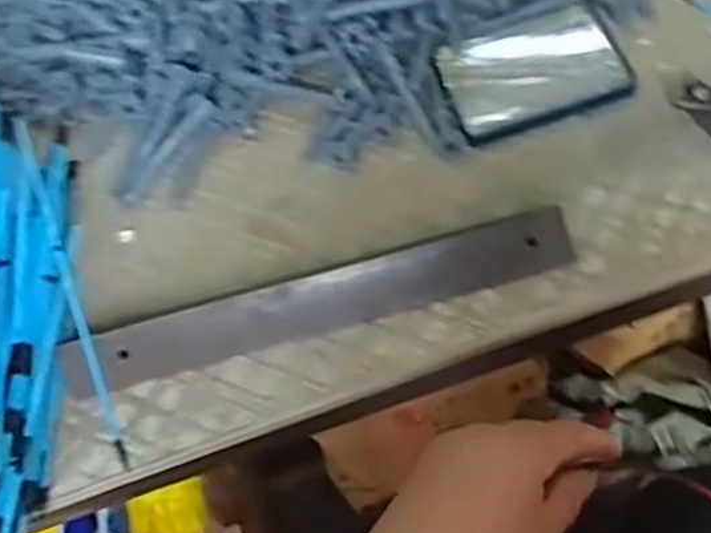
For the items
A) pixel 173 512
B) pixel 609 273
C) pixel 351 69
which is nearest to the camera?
pixel 609 273

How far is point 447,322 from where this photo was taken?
1.562 feet

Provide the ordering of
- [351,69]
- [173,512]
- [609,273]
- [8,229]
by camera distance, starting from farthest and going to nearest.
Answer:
[173,512] → [351,69] → [8,229] → [609,273]

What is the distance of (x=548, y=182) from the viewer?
521 mm

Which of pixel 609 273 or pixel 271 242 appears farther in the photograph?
pixel 271 242

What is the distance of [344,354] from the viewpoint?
48.0 centimetres

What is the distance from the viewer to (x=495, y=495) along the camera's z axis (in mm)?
326

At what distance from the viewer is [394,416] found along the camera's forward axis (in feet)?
3.499

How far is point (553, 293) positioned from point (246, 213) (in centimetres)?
22.2

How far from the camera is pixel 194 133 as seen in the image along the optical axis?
60.4cm

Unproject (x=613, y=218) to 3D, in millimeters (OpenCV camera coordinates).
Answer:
(167, -31, 490)

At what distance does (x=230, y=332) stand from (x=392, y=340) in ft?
0.326

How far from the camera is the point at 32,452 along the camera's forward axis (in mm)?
475

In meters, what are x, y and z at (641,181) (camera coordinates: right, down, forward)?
(0.190, -0.057, 0.504)

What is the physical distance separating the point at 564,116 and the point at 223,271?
10.11 inches

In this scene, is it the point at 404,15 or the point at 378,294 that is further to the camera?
the point at 404,15

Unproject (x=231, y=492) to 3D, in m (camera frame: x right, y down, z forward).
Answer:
(-0.157, 0.297, 1.049)

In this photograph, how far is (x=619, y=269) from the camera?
464 millimetres

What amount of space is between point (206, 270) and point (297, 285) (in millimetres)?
85

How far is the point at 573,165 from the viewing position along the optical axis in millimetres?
525

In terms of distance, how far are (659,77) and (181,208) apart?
34.6cm

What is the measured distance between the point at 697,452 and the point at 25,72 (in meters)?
0.835

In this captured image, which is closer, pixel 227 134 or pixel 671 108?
pixel 671 108
